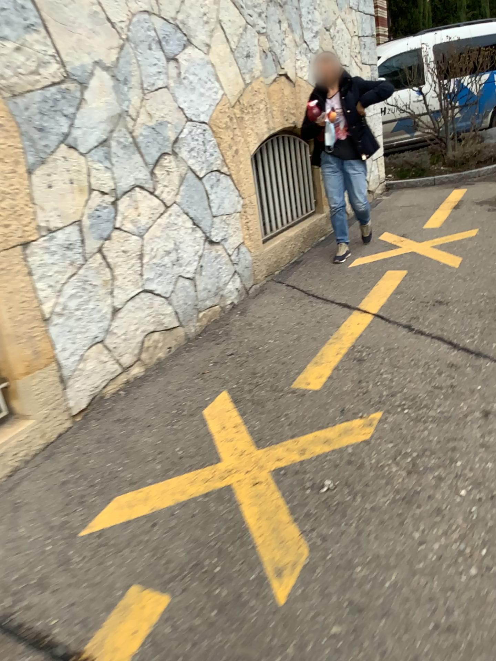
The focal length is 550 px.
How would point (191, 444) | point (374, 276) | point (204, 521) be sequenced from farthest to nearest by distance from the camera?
point (374, 276) → point (191, 444) → point (204, 521)

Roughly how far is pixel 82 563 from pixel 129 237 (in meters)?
1.65

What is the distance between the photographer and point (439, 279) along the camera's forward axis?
3.72m

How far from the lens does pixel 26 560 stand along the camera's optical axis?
1.84 m

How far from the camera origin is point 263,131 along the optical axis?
415cm

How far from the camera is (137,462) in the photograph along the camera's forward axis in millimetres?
2256

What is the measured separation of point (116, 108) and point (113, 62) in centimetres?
22

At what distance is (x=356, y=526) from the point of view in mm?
1740

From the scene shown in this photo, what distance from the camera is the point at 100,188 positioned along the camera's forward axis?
2.68 metres

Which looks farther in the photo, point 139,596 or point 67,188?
point 67,188

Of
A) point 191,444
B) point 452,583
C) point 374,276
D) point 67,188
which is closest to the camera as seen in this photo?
point 452,583

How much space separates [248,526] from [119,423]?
0.96 meters

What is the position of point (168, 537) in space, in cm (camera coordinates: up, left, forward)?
(-72, 26, 183)

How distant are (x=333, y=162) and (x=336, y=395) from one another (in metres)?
2.35

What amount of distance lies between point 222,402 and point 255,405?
0.16 metres

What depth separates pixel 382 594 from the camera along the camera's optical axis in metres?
1.50

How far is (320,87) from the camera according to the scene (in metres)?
4.11

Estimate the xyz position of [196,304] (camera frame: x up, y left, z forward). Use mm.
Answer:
(117, 318, 3441)

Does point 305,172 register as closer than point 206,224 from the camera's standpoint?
No

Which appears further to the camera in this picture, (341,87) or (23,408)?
(341,87)

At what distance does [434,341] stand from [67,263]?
1.88 metres

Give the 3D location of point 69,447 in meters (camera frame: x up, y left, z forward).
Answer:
(-0.55, 0.78, 2.41)

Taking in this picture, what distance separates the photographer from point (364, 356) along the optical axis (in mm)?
2805
